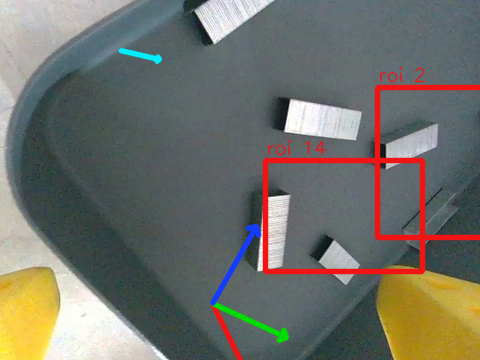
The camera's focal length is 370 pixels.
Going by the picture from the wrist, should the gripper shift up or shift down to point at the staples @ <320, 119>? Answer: Head up to aim at the staples @ <320, 119>.
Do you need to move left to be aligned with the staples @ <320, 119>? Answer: no
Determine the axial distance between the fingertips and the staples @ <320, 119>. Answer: 6.4 centimeters forward.
